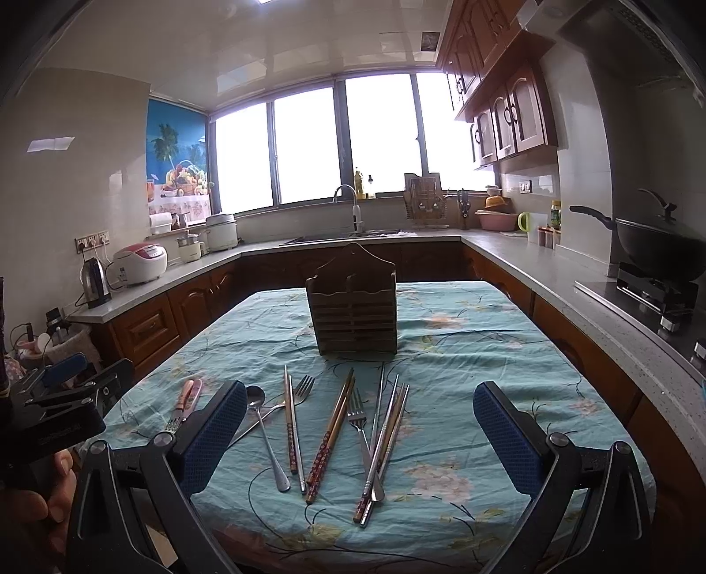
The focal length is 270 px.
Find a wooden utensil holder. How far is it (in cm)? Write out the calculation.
Location: (353, 309)
Edges: (349, 244), (352, 353)
Span in pixels = √((352 − 349)² + (353 − 244)²) = 109 px
True span ≈ 18.1 cm
Distance = focal length × true span ÷ span in pixels = 270 × 18.1 ÷ 109 = 44.8 cm
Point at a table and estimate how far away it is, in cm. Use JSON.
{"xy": [508, 353], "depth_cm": 38.4}
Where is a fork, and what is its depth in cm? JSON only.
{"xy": [360, 424], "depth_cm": 29.1}
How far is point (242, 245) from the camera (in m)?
2.008
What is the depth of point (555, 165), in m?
0.984
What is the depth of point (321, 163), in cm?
198.9
